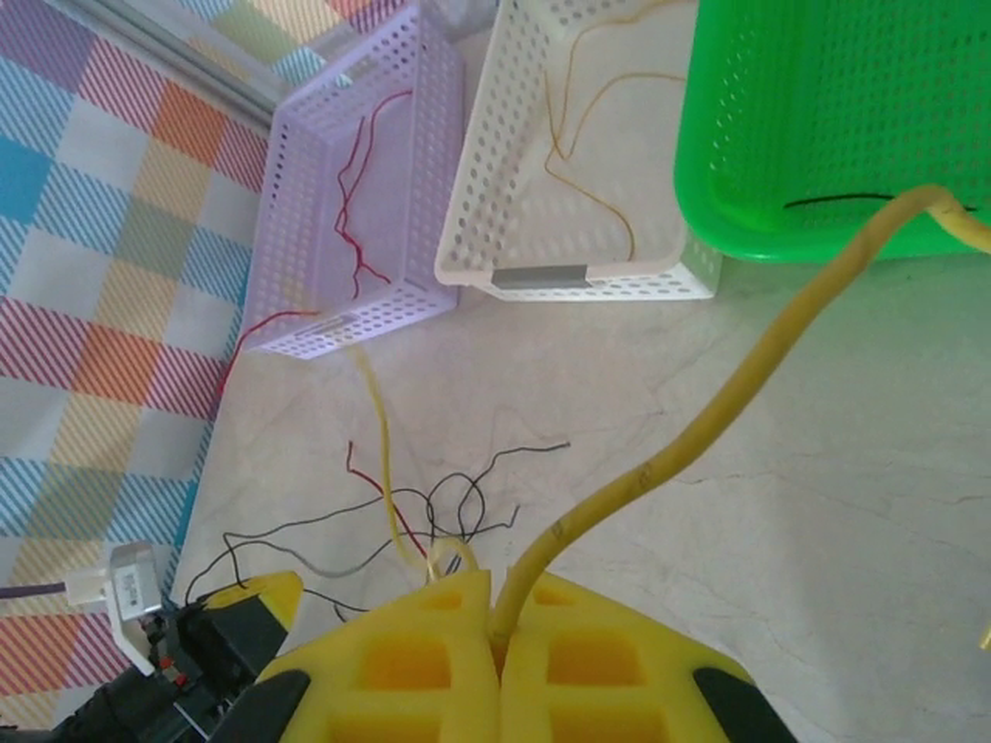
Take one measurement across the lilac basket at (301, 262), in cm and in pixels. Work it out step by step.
Physical size ≈ 33.9 cm
Opposite edges: (349, 344), (360, 42)
Size in the image = √((360 - 349)² + (344 - 42)²) = 302 px
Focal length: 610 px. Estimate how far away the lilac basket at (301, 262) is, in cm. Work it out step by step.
Distance from the camera = focal length · physical size / size in the image = 610 · 33.9 / 302 = 68.5 cm
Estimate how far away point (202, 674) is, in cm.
37.4
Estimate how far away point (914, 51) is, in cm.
37.6
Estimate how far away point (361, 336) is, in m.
0.637
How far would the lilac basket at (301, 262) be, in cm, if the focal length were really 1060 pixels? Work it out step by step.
Distance from the camera = focal length · physical size / size in the image = 1060 · 33.9 / 302 = 119.0 cm
